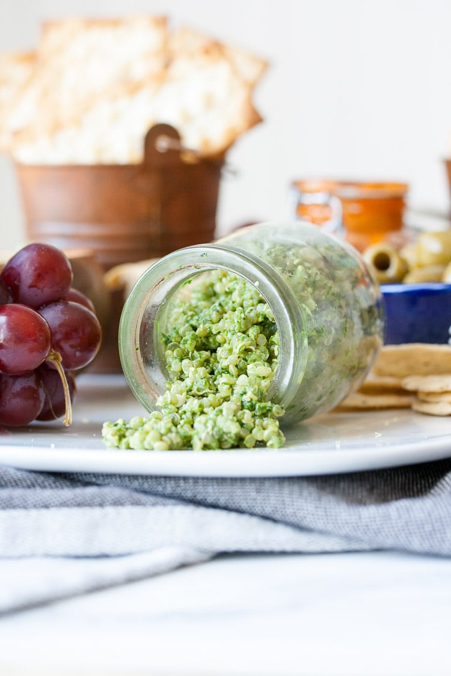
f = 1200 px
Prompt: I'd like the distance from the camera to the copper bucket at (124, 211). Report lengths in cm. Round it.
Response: roughly 54 centimeters

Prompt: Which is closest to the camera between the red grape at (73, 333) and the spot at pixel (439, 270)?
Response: the red grape at (73, 333)

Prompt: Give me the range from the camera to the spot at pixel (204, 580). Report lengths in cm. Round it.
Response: roughly 36 centimeters

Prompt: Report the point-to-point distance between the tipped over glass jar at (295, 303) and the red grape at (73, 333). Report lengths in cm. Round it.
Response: roughly 8 centimeters

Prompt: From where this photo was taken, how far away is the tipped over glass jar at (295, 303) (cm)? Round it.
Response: roughly 38 centimeters

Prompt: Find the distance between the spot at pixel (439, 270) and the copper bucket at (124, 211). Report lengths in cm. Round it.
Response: roughly 14 centimeters

